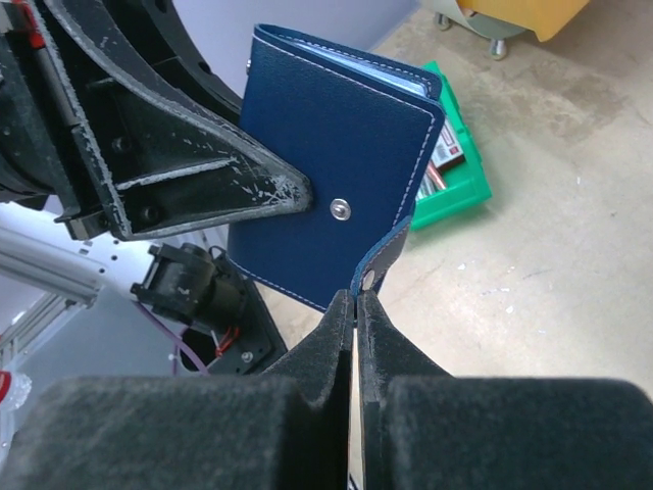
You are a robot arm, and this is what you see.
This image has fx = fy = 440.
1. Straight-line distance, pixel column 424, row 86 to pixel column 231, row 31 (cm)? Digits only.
61.5
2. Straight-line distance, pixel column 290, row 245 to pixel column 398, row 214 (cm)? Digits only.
5.0
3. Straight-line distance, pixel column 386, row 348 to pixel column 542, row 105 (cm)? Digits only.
51.8
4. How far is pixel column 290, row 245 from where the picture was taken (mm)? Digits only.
189
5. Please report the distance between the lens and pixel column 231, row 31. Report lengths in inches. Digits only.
26.8
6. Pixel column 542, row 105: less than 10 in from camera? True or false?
false
